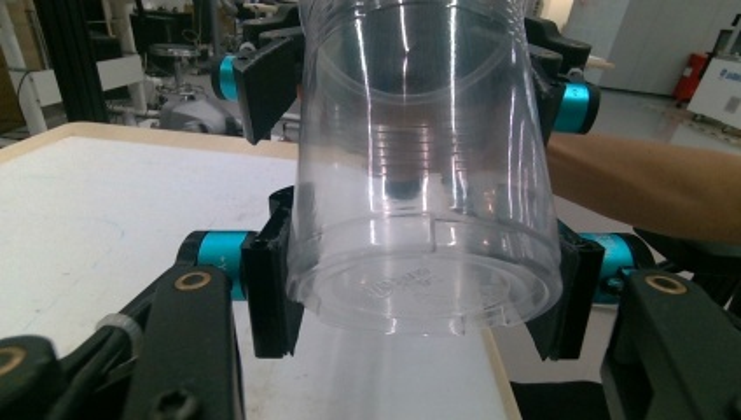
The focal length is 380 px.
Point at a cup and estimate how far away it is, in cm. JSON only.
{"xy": [423, 193], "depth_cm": 7.2}
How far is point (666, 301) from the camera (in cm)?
6.6
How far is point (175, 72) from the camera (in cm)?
270.6
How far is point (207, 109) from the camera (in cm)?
190.6
